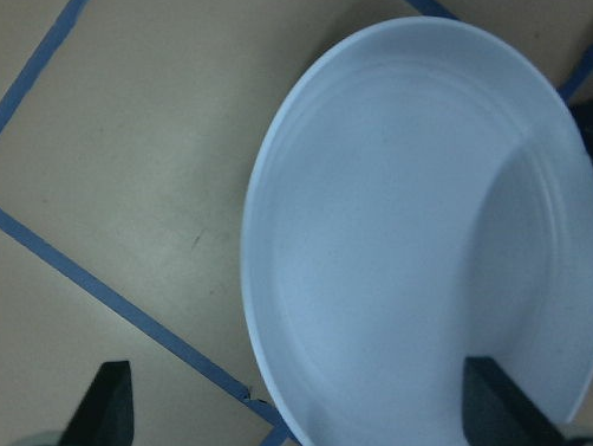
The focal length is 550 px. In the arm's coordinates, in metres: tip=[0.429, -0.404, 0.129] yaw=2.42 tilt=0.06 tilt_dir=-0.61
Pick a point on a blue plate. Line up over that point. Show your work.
Blue plate: pixel (425, 244)
Spot straight below the gripper: (292, 257)
Offset right in the image ≈ 0.070 m
Offset up in the image ≈ 0.003 m
Image right, in the arm's axes = (cos(yaw), sin(yaw)) = (cos(2.42), sin(2.42)) = (-0.751, 0.661)
Image up, in the arm's axes = (-sin(yaw), cos(yaw)) = (-0.661, -0.751)
Move = offset right * image right + offset up * image up = 0.070 * (-0.751, 0.661) + 0.003 * (-0.661, -0.751) = (-0.055, 0.044) m
New position = tip + move = (0.429, -0.404) + (-0.055, 0.044) = (0.374, -0.360) m
Distance to move = sqrt((-0.055)^2 + 0.044^2) = 0.070 m
Lined up to begin with (within 0.02 m)? 0.070 >= 0.02, so no
